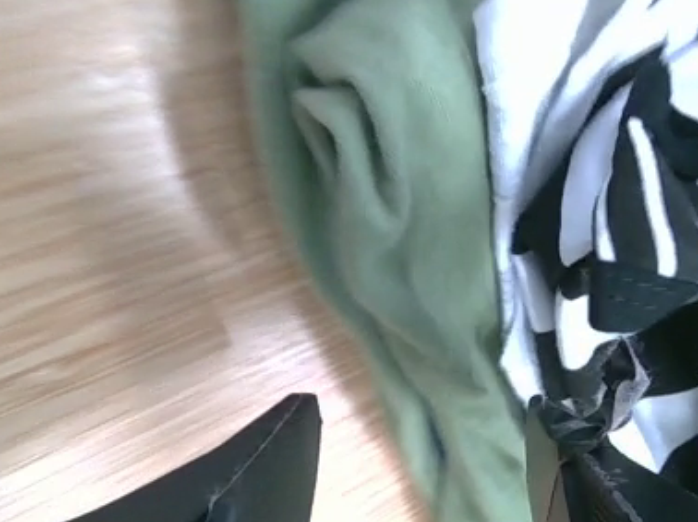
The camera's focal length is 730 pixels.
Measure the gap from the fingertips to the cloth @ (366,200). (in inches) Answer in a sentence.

I estimate 2 inches.

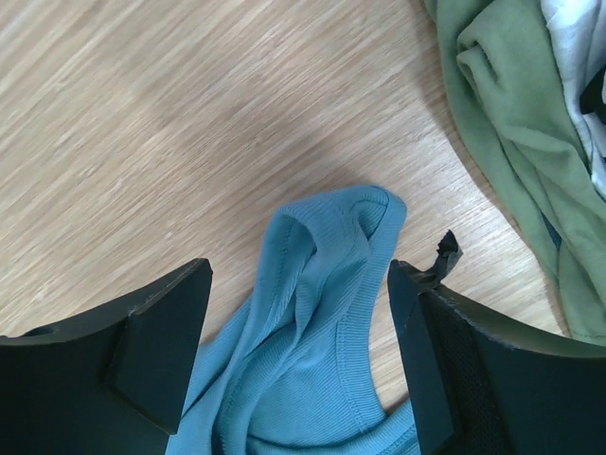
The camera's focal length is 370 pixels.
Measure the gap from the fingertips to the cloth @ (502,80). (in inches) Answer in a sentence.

I estimate 4 inches.

